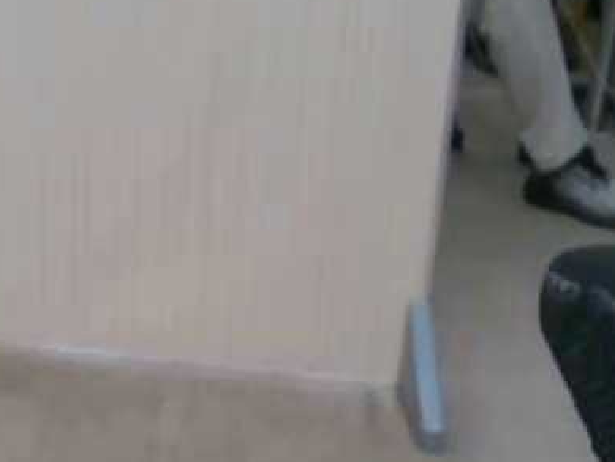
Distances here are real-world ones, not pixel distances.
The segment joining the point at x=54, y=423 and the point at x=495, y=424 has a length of 62.3 cm.
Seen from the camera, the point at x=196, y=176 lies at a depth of 110.0 cm.
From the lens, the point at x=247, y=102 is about 107.9 cm away.
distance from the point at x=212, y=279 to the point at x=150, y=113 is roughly 20.8 cm
